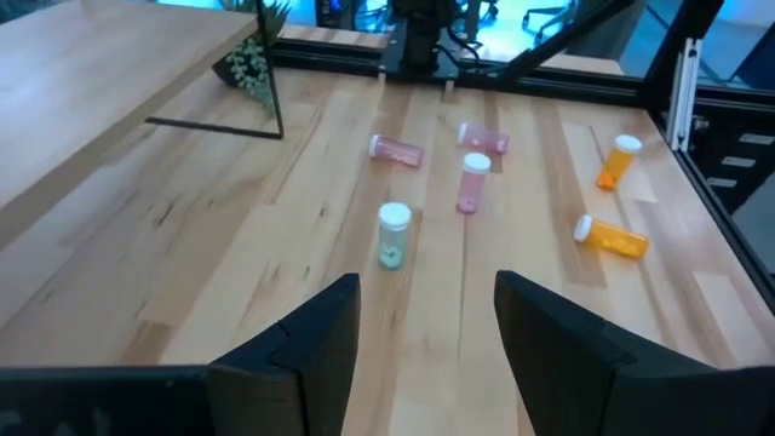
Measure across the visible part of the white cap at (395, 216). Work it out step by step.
Physical size ≈ 2.6 cm
Edge pixels: (379, 216), (411, 216)
Size in pixels = 411 - 379 = 32 px
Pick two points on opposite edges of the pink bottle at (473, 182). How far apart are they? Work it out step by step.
Physical size ≈ 6.5 cm
Edge pixels: (469, 212), (479, 152)
Size in pixels = √((479 - 469)² + (212 - 152)²) = 61 px
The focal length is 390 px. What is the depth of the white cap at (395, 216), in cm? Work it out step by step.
Depth = focal length × physical size / size in pixels = 390 × 2.6 / 32 = 31.7 cm
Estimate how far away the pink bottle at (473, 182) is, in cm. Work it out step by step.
Depth = focal length × physical size / size in pixels = 390 × 6.5 / 61 = 41.6 cm
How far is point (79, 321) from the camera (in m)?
0.308
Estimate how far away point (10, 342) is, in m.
0.293
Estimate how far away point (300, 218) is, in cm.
40.1
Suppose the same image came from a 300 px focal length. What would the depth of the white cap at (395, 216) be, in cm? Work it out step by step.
Depth = focal length × physical size / size in pixels = 300 × 2.6 / 32 = 24.4 cm
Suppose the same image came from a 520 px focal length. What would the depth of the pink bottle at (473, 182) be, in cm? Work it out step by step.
Depth = focal length × physical size / size in pixels = 520 × 6.5 / 61 = 55.4 cm
